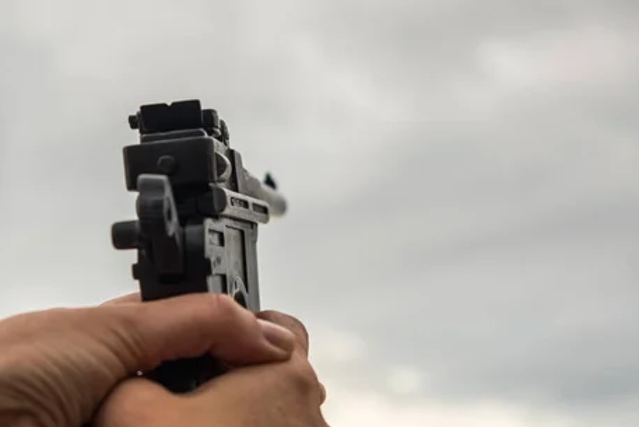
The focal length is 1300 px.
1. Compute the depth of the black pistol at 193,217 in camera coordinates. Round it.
That's 17 in.
